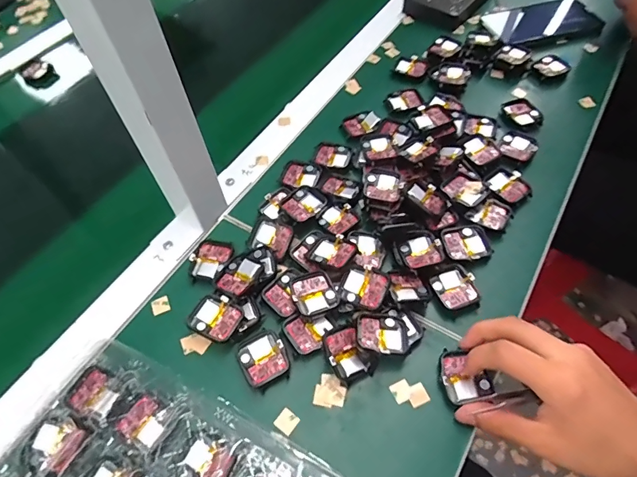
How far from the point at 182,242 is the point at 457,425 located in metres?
0.298

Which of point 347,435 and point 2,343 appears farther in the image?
point 2,343

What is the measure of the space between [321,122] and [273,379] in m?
0.311

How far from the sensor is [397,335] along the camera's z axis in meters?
0.352

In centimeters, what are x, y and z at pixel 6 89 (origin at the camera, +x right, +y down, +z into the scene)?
(-46.7, -22.3, 63.5)

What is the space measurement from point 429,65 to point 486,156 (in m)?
0.174

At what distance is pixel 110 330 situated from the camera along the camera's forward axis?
0.377 m

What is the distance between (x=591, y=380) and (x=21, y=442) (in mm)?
412

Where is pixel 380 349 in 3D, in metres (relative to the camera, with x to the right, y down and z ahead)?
(0.049, 0.088, 0.337)

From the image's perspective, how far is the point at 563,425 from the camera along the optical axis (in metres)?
0.283

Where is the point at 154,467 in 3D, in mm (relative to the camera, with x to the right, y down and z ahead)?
(-119, 166, 307)

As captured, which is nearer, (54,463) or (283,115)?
(54,463)

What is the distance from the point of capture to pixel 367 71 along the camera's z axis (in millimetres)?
572

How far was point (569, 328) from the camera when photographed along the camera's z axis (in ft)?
3.407

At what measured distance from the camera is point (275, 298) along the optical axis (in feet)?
1.262

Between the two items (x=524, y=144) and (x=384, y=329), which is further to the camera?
(x=524, y=144)

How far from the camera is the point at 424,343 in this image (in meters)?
0.363

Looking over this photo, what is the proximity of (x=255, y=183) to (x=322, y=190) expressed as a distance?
0.271 ft

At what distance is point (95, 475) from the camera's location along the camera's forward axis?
308 mm

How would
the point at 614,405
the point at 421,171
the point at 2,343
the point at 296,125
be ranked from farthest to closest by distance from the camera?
the point at 2,343 > the point at 296,125 > the point at 421,171 > the point at 614,405

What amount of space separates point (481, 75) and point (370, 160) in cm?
22.4

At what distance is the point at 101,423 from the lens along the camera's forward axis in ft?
1.065

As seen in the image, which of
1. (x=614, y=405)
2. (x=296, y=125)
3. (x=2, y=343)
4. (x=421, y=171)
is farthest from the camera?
(x=2, y=343)
